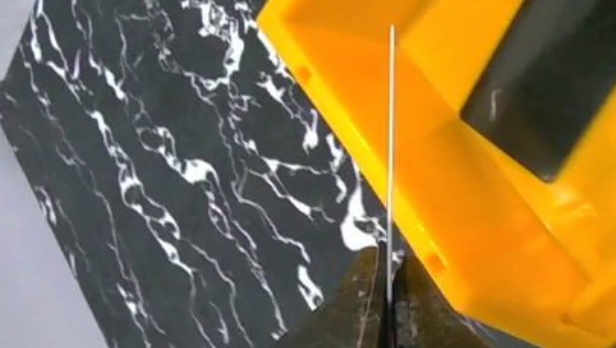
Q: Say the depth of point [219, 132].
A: About 41.4 cm.
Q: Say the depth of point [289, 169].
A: About 37.3 cm.
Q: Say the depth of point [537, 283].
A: About 23.2 cm.
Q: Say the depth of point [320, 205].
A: About 35.8 cm.
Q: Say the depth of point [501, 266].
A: About 22.7 cm.
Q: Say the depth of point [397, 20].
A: About 29.7 cm.
